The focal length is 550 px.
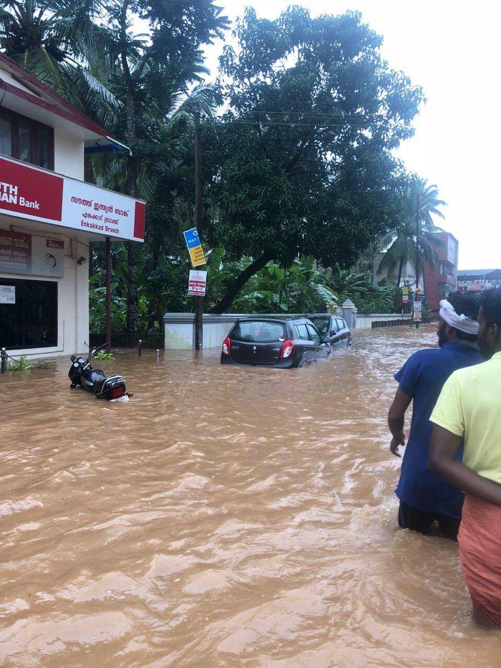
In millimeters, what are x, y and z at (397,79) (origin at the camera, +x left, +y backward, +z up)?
(-4983, -18766, 8652)

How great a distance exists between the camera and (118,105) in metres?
22.2

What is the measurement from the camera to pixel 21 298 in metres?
14.3

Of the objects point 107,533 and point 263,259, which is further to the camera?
point 263,259

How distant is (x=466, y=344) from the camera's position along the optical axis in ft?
11.0

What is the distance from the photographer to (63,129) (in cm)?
1465

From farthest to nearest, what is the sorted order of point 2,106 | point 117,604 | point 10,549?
1. point 2,106
2. point 10,549
3. point 117,604

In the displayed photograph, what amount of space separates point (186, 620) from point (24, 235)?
13.2 m

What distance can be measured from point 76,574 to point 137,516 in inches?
36.4

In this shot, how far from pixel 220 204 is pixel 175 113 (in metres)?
8.54

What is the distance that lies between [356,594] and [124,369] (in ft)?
34.3

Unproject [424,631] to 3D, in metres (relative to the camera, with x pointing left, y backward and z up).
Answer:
(-0.85, -2.70, -1.46)

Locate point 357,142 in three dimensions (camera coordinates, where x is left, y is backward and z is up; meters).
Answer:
(-3.68, -19.06, 6.62)

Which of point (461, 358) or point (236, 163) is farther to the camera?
point (236, 163)

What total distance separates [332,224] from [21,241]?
32.2ft

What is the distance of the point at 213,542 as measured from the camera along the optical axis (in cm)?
381

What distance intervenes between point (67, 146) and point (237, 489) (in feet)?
42.4

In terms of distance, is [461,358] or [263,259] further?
[263,259]

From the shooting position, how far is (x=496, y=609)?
248cm

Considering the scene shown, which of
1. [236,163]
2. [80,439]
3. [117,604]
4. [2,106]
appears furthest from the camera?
[236,163]

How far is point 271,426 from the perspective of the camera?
7418mm

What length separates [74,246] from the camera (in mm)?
15797

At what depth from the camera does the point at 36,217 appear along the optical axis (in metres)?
12.3
